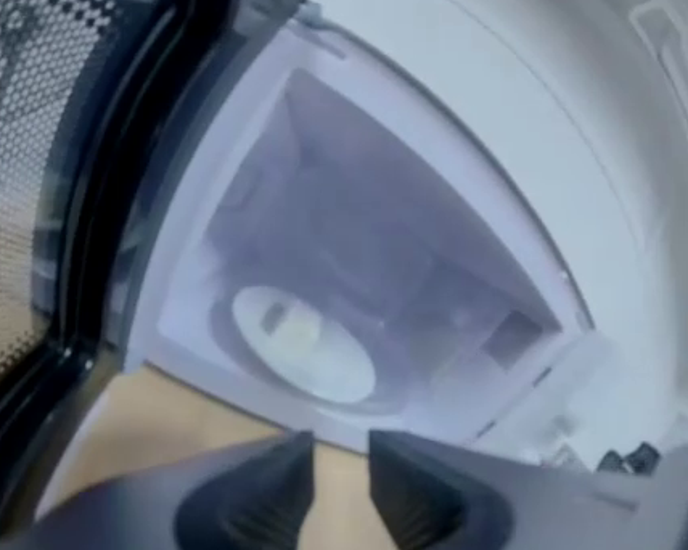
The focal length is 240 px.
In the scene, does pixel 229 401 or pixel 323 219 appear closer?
pixel 229 401

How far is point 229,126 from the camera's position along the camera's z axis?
0.343 feet

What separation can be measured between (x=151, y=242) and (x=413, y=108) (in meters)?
0.152

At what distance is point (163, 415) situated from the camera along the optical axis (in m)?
0.123

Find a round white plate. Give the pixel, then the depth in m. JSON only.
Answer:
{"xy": [299, 344], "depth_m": 0.193}

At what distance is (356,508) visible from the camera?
13.6 cm

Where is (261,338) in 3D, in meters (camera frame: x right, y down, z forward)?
(-0.064, 0.048, 0.176)

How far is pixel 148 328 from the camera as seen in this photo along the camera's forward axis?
12.8 cm

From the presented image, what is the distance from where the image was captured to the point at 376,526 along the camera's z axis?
0.127m

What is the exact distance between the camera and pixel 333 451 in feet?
0.590

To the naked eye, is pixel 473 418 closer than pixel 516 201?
No

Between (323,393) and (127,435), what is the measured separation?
0.446 feet

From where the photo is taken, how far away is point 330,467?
163 millimetres

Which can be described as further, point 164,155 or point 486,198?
point 486,198

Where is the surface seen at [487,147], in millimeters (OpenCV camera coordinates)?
(83, -77, 126)

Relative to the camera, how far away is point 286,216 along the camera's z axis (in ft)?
1.226

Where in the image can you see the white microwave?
[499, 111]

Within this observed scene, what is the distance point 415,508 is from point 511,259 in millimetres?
164

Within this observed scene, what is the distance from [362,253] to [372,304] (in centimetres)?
9.6
